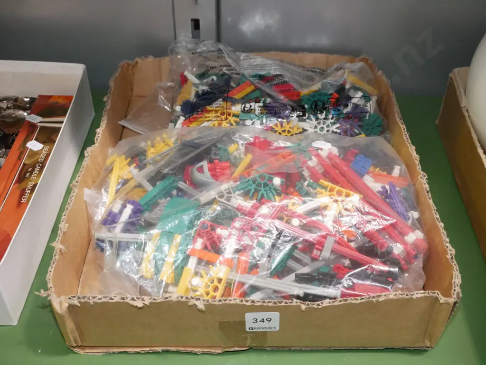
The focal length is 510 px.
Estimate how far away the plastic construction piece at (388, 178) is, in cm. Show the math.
Endpoints: (366, 173), (410, 183)
True span ≈ 3.9 cm
Span in the image = sqrt((410 - 366)^2 + (183 - 173)^2) = 45 px
Depth = focal length * true span / span in the image = 510 * 3.9 / 45 = 44.2 cm
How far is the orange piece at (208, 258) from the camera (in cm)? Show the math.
Endpoints: (189, 250), (233, 265)
True span ≈ 3.7 cm
Span in the image = sqrt((233 - 189)^2 + (265 - 250)^2) = 46 px
Depth = focal length * true span / span in the image = 510 * 3.7 / 46 = 41.0 cm
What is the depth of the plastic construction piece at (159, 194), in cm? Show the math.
Endpoints: (142, 208), (176, 178)
True span ≈ 3.7 cm
Span in the image = sqrt((176 - 142)^2 + (208 - 178)^2) = 45 px
Depth = focal length * true span / span in the image = 510 * 3.7 / 45 = 41.9 cm
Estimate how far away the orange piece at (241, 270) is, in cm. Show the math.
Endpoints: (244, 252), (237, 297)
True span ≈ 3.6 cm
Span in the image = sqrt((244 - 237)^2 + (297 - 252)^2) = 46 px
Depth = focal length * true span / span in the image = 510 * 3.6 / 46 = 39.9 cm
